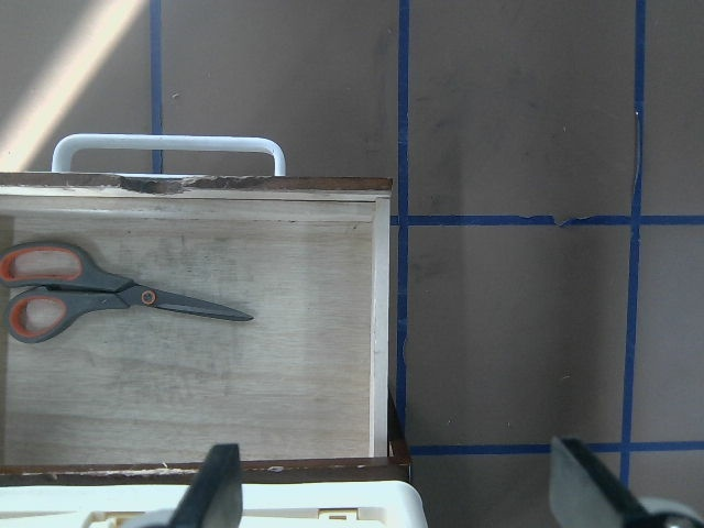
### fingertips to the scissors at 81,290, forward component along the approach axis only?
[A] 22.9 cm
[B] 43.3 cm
[A]

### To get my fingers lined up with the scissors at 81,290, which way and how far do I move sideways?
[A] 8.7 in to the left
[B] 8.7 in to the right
[A]

